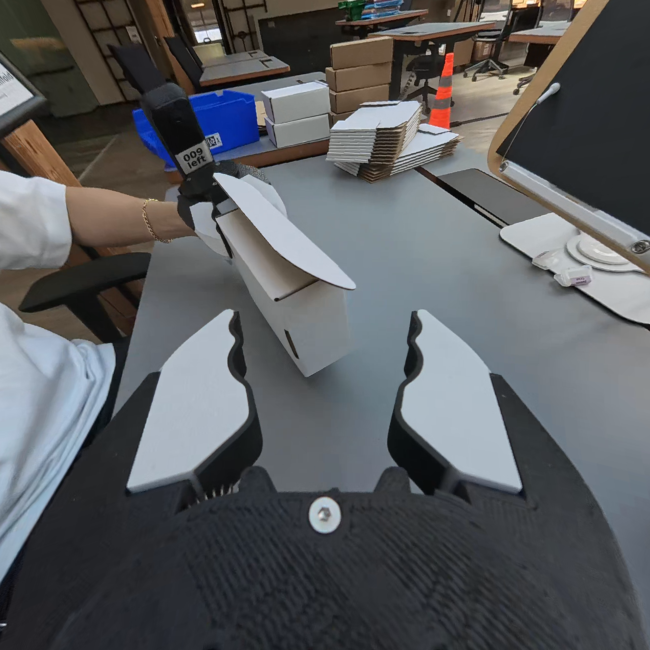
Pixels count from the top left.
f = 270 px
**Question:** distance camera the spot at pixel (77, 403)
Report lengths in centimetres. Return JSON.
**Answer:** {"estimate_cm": 33.6}

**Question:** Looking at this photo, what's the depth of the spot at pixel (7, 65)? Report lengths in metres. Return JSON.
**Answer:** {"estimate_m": 0.548}

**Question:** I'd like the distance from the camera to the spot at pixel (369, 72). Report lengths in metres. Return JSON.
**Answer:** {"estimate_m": 0.706}

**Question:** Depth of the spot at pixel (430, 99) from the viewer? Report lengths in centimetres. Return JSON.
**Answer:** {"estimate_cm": 349.1}

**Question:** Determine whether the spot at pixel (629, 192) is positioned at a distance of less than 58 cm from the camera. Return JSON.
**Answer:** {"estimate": true}

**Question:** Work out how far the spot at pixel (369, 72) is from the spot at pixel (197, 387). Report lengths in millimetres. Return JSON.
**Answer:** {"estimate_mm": 930}

